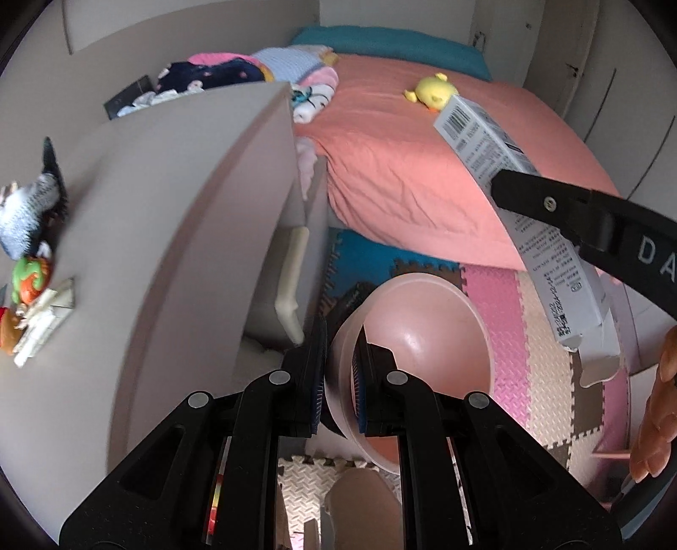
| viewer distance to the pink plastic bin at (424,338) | 14.2cm |
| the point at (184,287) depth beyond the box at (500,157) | 6.4cm |
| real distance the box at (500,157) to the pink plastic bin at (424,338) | 10.6cm |
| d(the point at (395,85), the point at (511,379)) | 130.6cm |
